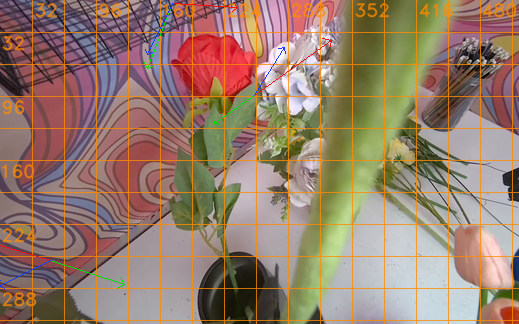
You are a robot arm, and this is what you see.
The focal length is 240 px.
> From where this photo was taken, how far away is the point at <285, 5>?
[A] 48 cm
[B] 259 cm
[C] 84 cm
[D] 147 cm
[A]
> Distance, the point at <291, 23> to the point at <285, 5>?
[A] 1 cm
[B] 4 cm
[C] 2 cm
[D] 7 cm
[B]
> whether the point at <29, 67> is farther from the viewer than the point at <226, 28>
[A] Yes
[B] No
[B]
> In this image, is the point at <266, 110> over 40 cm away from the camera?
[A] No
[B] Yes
[A]
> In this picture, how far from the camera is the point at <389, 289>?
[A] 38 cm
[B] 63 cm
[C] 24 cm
[A]
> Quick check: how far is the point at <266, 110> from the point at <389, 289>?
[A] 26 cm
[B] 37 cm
[B]
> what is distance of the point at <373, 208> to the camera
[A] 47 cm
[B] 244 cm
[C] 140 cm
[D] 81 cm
[A]
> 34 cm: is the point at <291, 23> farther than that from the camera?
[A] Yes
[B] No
[A]
